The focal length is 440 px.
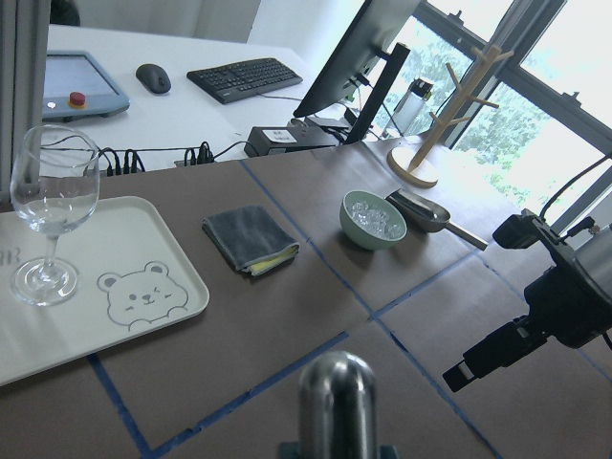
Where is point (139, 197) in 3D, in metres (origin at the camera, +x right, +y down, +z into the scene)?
(-0.254, -0.053, 0.676)

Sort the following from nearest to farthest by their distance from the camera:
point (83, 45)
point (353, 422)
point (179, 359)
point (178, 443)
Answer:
1. point (353, 422)
2. point (178, 443)
3. point (179, 359)
4. point (83, 45)

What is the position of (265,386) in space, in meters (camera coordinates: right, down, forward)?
(-0.051, 0.191, 0.548)

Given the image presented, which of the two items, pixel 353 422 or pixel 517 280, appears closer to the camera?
pixel 353 422

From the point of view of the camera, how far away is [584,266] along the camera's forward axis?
1.357ft

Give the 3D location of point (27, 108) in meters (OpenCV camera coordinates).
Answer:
(-0.322, -0.143, 0.511)

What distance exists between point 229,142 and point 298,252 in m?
0.475

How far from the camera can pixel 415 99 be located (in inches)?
54.93

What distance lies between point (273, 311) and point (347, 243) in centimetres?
24.9

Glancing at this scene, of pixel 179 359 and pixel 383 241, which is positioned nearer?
pixel 179 359

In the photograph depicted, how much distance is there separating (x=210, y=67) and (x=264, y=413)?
3.761ft

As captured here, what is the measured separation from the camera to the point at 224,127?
45.49 inches

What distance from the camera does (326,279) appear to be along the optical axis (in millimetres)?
736

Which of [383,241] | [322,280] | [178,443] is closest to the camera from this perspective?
[178,443]

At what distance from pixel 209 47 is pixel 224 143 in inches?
22.28

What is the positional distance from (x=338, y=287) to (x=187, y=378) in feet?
0.986

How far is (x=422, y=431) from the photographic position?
1.954 feet

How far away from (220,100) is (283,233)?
64.9cm

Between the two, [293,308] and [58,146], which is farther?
[293,308]

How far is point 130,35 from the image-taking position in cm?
130.9

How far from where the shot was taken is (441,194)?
1.162m

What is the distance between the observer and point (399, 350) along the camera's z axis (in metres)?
0.689

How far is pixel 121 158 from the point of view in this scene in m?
0.897
